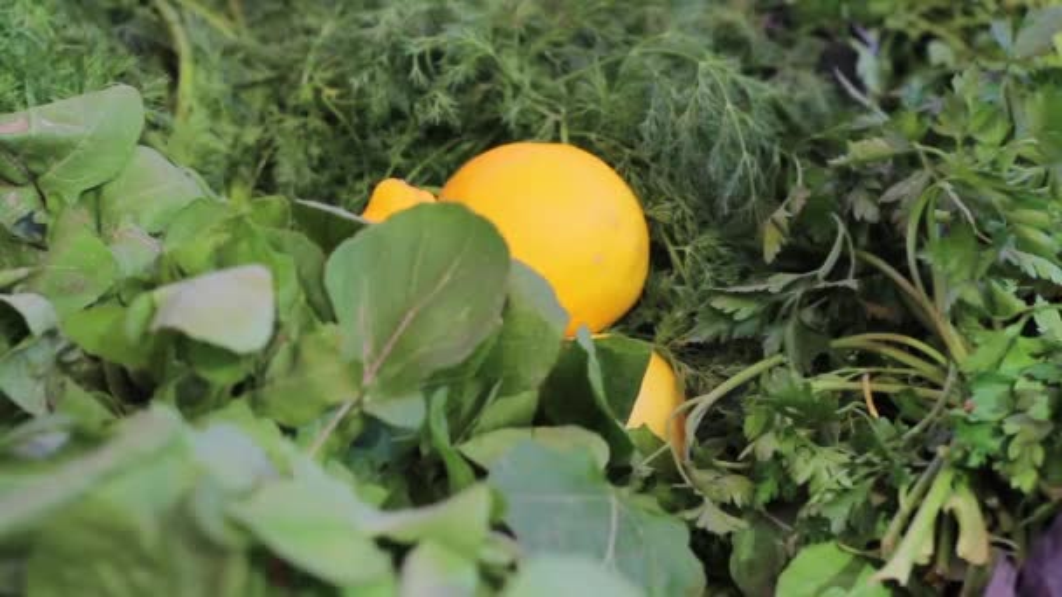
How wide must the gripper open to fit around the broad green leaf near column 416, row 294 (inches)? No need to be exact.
2 inches
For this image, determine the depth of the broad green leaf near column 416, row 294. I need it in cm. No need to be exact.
44 centimetres
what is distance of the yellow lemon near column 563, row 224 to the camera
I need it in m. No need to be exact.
0.51 metres
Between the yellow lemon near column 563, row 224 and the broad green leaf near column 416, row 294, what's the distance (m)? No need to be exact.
0.09 metres
